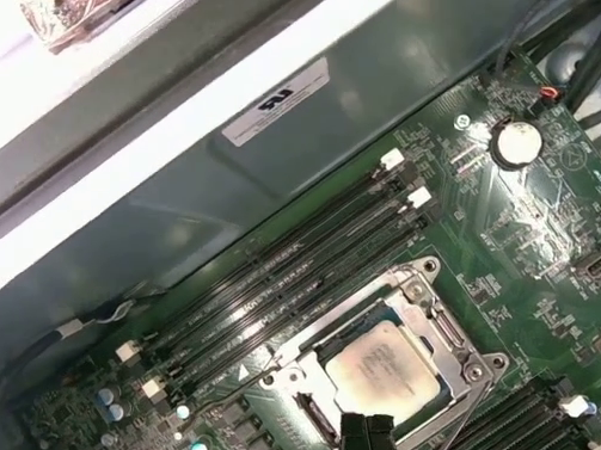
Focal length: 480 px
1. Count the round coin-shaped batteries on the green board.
There is one coin-shaped battery.
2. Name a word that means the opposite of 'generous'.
A word that means the opposite of 'generous' is 'stingy'.
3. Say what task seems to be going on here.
The gripper seems to be working on the processor in a computer's open socket.
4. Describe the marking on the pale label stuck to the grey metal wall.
A bold black logo with small print
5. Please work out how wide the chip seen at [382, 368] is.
1.7 inches
